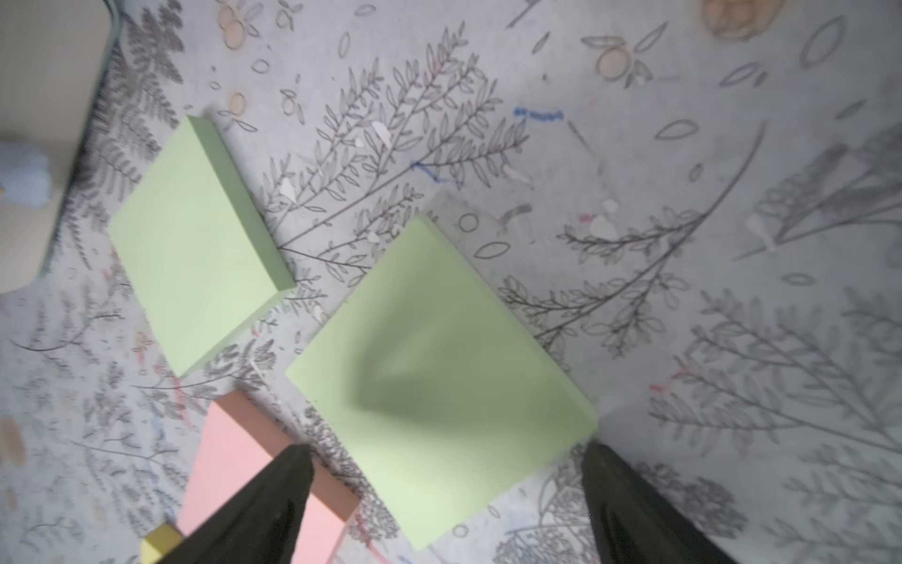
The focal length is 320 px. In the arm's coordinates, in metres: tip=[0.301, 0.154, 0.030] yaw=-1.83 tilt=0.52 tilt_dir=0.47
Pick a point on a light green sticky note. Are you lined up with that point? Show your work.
Light green sticky note: at (449, 406)
Spot straight below the gripper: (459, 443)
Error right in the image ~ -0.004 m
Error up in the image ~ 0.011 m
Image right, in the arm's axes = (cos(yaw), sin(yaw)) = (cos(-1.83), sin(-1.83)) = (-0.256, -0.967)
Image up, in the arm's axes = (-sin(yaw), cos(yaw)) = (0.967, -0.256)
Move = error right * image right + error up * image up = -0.004 * (-0.256, -0.967) + 0.011 * (0.967, -0.256) = (0.012, 0.001) m
Goal = tip + move = (0.301, 0.154) + (0.012, 0.001) = (0.313, 0.155) m
Length of the move = sqrt(0.012**2 + 0.001**2) = 0.012 m
Lined up (within 0.02 m)? 0.012 < 0.02, so yes
